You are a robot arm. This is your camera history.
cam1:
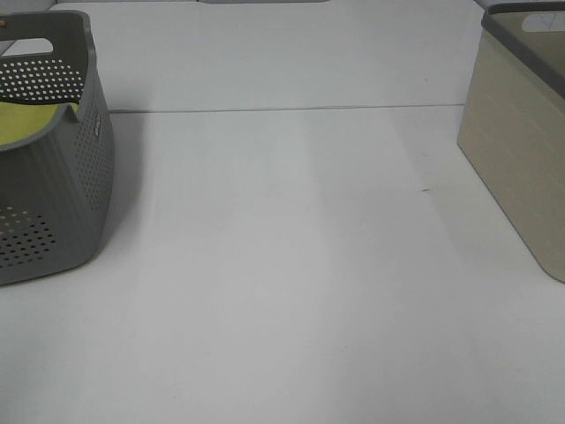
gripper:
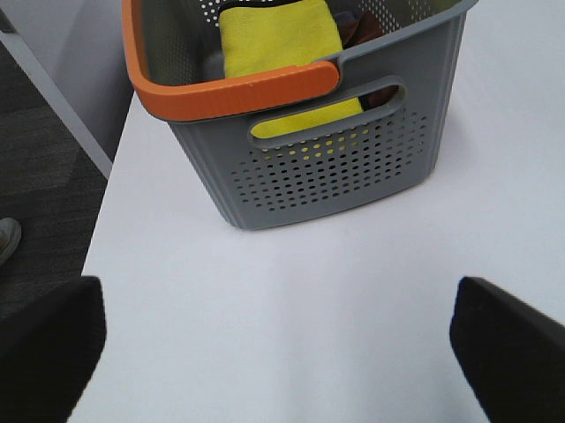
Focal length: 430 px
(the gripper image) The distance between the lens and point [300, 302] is 389mm.
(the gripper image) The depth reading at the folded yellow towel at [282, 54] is 495mm.
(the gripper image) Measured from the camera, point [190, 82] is 524mm away.
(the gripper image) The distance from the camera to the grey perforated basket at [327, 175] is 382mm.
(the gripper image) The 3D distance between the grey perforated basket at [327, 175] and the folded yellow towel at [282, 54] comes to 186mm.
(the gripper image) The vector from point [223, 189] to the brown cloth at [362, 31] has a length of 266mm.
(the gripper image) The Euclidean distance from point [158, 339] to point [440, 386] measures 241mm.
